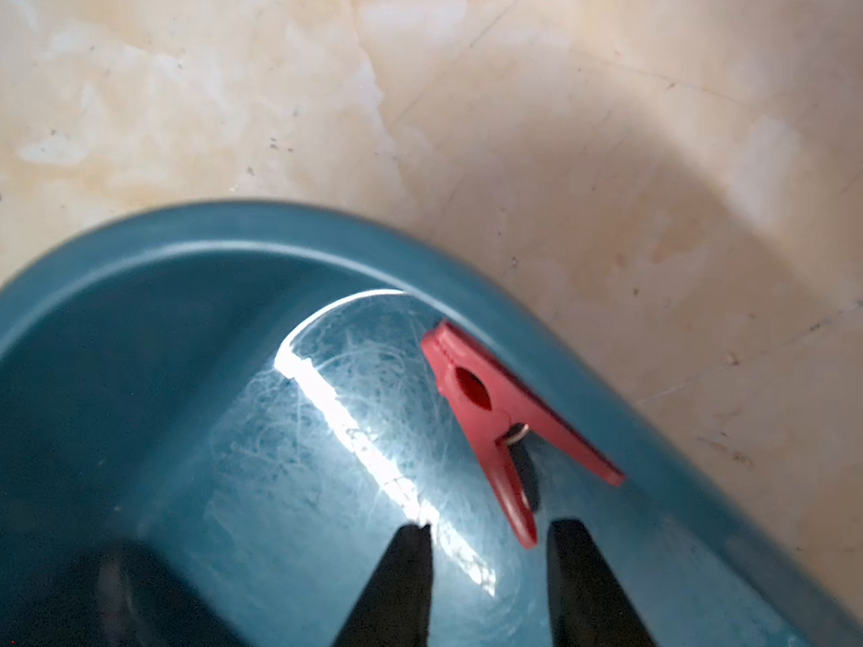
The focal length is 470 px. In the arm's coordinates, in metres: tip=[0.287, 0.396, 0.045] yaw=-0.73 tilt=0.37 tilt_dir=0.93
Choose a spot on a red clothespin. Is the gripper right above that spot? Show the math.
Red clothespin: pixel (496, 409)
Where the gripper would land: (488, 489)
Offset right in the picture: about 0.002 m
Offset up in the picture: about 0.025 m
Picture right, in the arm's axes = (cos(yaw), sin(yaw)) = (cos(-0.73), sin(-0.73)) = (0.745, -0.667)
Picture up, in the arm's axes = (-sin(yaw), cos(yaw)) = (0.667, 0.745)
Move = offset right * picture right + offset up * picture up = 0.002 * (0.745, -0.667) + 0.025 * (0.667, 0.745) = (0.018, 0.017) m
Target = tip + move = (0.287, 0.396) + (0.018, 0.017) = (0.305, 0.413) m
Length of the move = sqrt(0.018^2 + 0.017^2) = 0.025 m
Lined up (within 0.02 m)? 0.025 >= 0.02, so no
